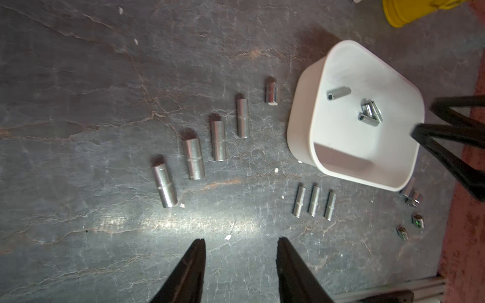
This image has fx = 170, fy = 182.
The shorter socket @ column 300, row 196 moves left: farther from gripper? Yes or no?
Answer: No
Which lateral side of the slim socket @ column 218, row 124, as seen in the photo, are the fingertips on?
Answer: Right
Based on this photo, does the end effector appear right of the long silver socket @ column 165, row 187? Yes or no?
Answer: Yes
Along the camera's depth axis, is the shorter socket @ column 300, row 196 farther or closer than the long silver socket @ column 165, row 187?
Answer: Farther
